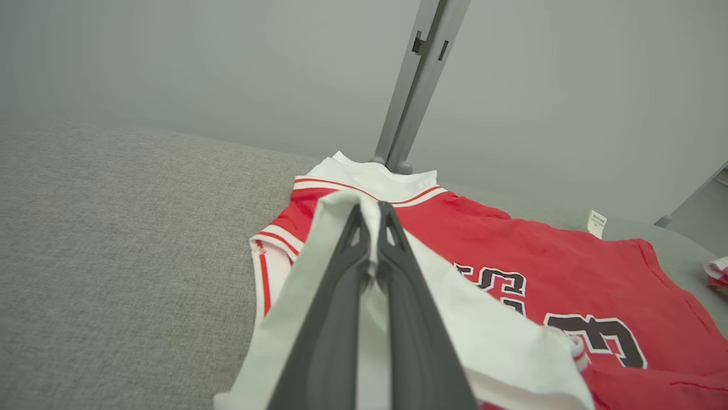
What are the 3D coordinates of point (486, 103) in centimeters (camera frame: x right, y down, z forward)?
(26.2, -19.6, 58.7)

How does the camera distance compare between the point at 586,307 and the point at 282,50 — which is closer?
the point at 586,307

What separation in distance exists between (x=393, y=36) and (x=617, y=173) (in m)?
0.73

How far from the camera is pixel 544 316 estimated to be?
20.1 centimetres

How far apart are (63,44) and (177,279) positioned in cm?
59.1

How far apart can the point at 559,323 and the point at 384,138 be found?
48.0cm

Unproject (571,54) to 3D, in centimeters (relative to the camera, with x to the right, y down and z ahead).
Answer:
(41.8, -28.4, 54.1)

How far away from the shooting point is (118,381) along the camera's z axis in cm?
11.8

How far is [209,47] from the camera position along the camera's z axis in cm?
47.6

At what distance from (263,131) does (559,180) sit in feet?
2.48

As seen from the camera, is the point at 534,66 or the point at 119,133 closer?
the point at 119,133

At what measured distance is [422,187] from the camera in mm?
298

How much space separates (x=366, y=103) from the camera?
562 mm

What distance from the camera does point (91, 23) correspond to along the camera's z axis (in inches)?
17.02

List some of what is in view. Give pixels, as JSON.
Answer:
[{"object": "white cloth", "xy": [489, 325]}]

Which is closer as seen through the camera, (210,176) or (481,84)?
(210,176)

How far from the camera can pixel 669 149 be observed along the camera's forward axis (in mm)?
705

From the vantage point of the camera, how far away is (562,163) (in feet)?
2.28
